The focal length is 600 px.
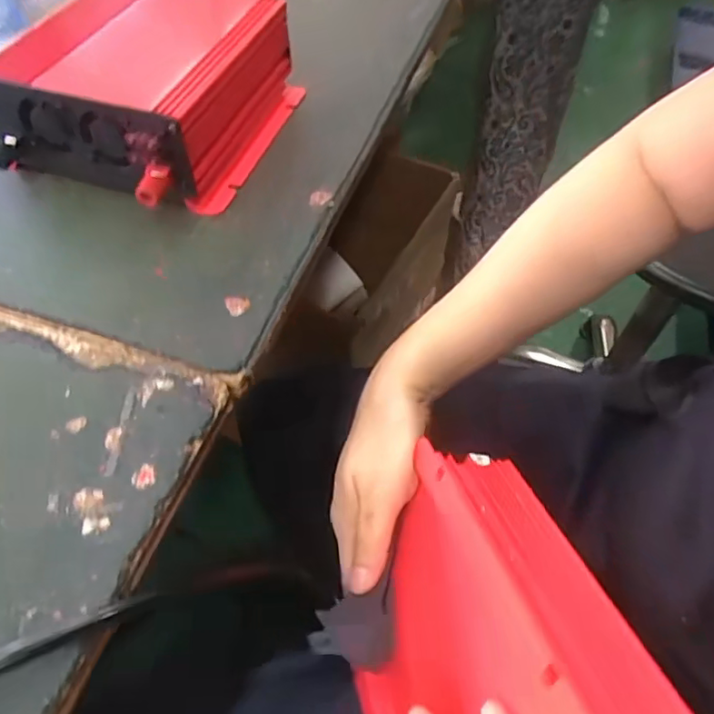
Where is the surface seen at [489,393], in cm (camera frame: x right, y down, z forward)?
(10.3, 2.9, 47.1)

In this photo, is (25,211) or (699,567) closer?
(699,567)

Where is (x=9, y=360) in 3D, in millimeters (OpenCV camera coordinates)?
(-177, 2, 298)

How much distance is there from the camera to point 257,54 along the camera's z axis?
0.40 metres

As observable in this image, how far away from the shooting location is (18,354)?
301mm

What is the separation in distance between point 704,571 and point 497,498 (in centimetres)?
9.9

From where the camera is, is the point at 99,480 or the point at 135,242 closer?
the point at 99,480

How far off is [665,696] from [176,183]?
1.137ft

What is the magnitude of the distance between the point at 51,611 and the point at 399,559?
0.19 metres

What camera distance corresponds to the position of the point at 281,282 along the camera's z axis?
34.4 cm

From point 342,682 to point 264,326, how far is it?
0.24 meters

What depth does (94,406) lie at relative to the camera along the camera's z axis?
28.6cm

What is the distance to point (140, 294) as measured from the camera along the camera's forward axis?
0.33 m

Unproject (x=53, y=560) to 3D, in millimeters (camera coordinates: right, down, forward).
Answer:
(-125, 83, 240)

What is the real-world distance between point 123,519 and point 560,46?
3.182 feet

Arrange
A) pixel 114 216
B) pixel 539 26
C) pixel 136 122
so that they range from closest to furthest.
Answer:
pixel 136 122, pixel 114 216, pixel 539 26

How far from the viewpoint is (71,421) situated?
11.01 inches

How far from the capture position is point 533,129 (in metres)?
1.00

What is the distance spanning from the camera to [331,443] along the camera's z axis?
0.58 meters

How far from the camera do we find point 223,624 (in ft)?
1.52

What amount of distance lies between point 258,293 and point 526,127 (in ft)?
2.69

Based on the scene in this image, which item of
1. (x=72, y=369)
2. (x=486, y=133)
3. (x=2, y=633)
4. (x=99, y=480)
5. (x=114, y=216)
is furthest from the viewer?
(x=486, y=133)

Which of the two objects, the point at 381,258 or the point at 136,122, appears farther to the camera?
the point at 381,258
